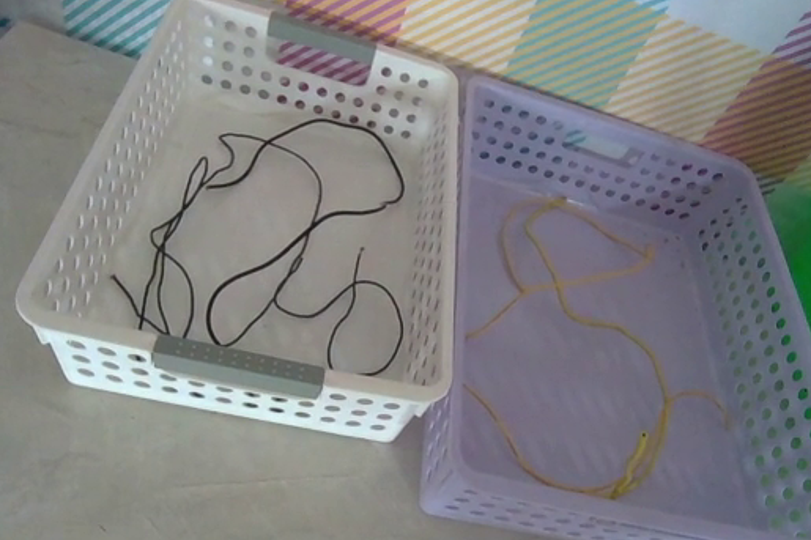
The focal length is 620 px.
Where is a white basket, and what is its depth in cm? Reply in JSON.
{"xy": [208, 79], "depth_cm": 48.2}
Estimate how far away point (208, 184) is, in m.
0.445
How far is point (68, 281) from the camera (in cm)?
31.6
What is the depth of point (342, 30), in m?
0.476
